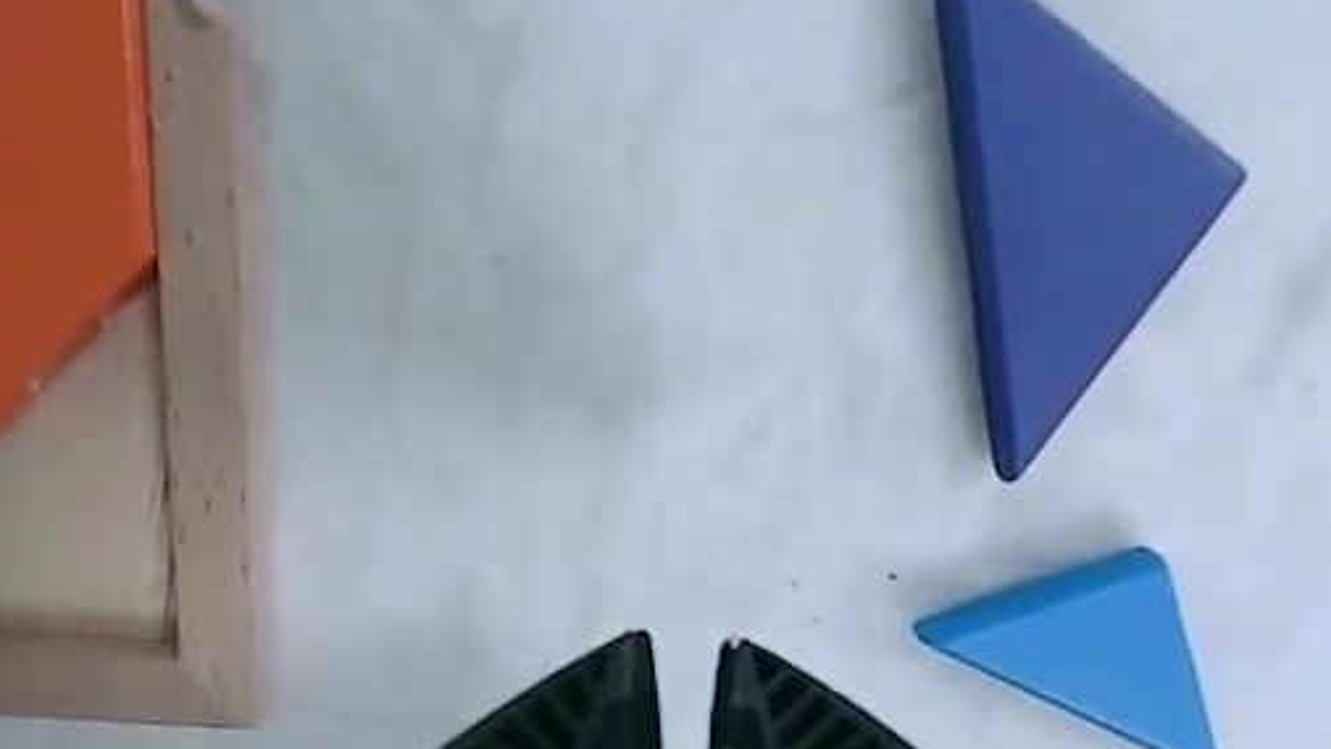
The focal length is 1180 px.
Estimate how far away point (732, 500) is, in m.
0.163
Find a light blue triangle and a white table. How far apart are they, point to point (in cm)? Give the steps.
Light blue triangle: pixel (1090, 655), depth ~ 16.0 cm
White table: pixel (527, 287), depth ~ 15.6 cm
Difference across the image ~ 9.0 cm
Depth difference = 16.0 - 15.6 = 0.4 cm
Distance = sqrt(difference across the image**2 + depth difference**2) = sqrt(9.0**2 + 0.4**2) = 9.0 cm
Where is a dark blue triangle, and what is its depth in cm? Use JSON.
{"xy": [1064, 185], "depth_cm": 14.8}
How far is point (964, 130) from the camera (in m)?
0.147
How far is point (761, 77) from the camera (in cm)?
15.0
